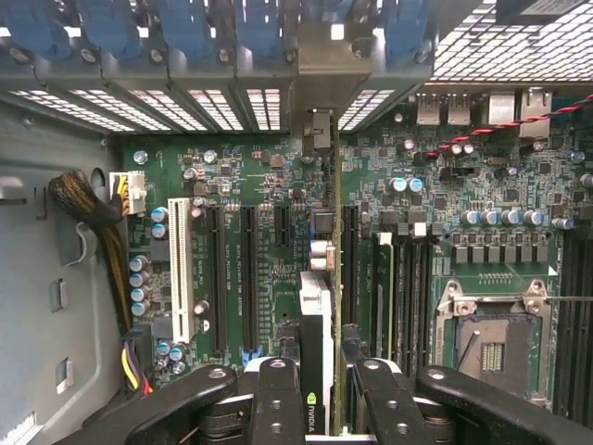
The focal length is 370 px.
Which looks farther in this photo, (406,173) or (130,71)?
(406,173)

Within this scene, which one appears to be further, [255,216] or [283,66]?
[255,216]

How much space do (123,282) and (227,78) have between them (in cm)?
15.3

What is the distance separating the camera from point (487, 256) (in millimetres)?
225

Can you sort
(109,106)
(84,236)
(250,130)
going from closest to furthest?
(109,106), (84,236), (250,130)

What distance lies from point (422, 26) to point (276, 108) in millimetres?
69

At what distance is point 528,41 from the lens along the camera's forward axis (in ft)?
0.443

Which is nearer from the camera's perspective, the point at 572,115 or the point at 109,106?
the point at 109,106

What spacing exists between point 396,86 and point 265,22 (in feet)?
0.164

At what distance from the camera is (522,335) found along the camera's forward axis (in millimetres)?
235

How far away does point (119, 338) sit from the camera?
8.82 inches

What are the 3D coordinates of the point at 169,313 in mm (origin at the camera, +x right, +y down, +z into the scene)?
(-79, 54, 227)

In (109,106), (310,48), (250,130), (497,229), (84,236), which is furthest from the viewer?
(497,229)

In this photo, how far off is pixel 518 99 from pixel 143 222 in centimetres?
22.6

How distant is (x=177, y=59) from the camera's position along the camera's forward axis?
0.358ft

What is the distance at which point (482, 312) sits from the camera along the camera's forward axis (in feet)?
0.763

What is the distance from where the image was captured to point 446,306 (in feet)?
0.760

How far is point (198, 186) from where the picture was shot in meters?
0.219

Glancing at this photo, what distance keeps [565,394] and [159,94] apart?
11.79 inches

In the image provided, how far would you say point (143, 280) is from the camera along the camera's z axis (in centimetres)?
21.9

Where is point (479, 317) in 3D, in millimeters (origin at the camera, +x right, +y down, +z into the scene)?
(118, 58, 232)

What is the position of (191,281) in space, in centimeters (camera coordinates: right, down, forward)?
(-6.4, 3.3, 22.2)

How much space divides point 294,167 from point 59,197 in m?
0.123
